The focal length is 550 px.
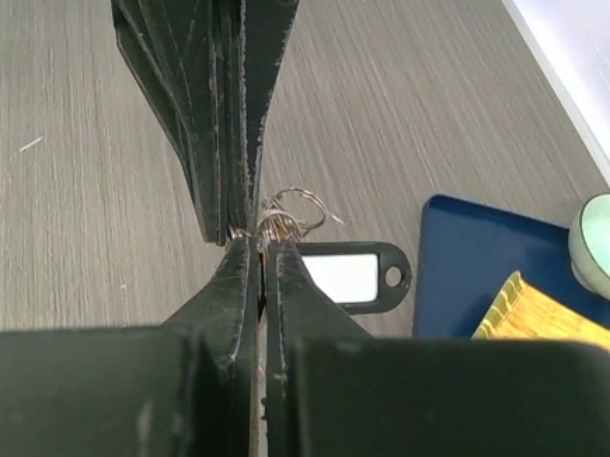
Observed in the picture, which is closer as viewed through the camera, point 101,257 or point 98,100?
point 101,257

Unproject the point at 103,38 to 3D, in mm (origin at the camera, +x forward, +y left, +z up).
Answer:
(571, 219, 206)

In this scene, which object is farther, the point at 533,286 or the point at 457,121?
the point at 457,121

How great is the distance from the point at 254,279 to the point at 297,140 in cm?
46.5

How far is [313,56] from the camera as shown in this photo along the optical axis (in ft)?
2.042

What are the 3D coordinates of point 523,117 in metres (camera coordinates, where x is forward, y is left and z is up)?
(0.648, -0.257, 0.132)

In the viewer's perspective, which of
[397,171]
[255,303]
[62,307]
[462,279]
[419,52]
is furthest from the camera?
[419,52]

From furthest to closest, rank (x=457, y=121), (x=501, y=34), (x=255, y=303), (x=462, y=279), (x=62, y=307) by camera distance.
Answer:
1. (x=501, y=34)
2. (x=457, y=121)
3. (x=462, y=279)
4. (x=62, y=307)
5. (x=255, y=303)

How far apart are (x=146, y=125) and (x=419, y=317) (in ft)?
1.040

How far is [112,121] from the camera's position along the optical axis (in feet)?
1.727

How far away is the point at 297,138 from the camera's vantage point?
56.4 cm

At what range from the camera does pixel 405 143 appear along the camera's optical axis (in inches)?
23.25

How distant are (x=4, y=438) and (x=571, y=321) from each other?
21.25 inches

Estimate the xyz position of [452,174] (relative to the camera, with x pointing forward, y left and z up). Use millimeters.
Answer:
(584, -155, 58)

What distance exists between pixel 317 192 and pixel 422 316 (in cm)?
15.1

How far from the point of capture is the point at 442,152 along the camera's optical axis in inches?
23.46

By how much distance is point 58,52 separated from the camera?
21.67 inches

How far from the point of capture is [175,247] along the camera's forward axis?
18.97 inches

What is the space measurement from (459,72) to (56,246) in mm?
491

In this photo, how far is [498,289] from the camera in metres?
0.530

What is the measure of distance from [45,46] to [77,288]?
275 millimetres

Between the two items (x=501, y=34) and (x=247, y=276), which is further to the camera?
(x=501, y=34)

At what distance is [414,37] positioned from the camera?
0.673 meters
